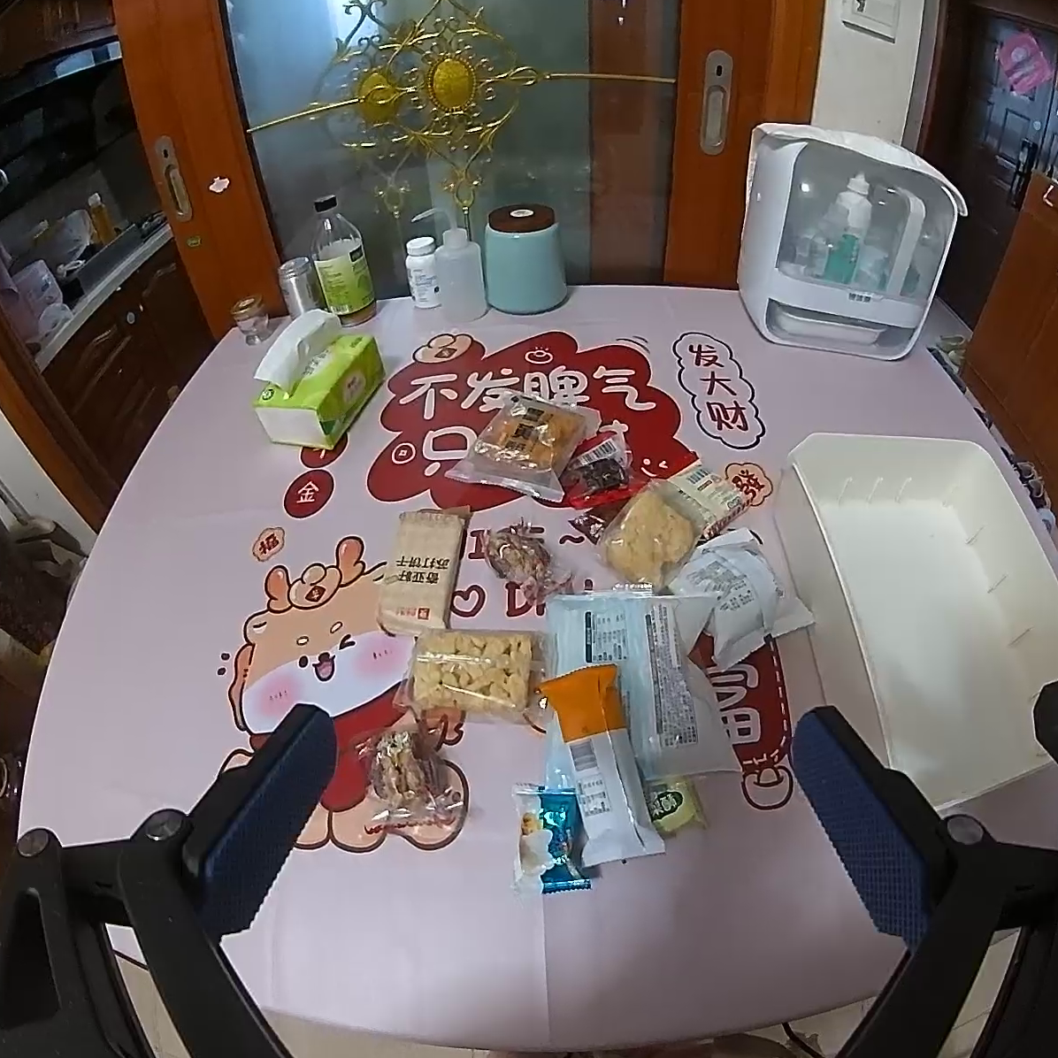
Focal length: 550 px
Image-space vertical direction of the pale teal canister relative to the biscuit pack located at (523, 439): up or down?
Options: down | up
up
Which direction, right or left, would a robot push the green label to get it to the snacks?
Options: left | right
right
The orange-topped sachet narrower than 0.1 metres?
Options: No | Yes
Yes
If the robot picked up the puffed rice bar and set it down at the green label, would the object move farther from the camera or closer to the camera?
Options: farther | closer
farther
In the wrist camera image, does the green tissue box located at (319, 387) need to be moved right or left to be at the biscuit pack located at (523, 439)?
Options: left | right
right
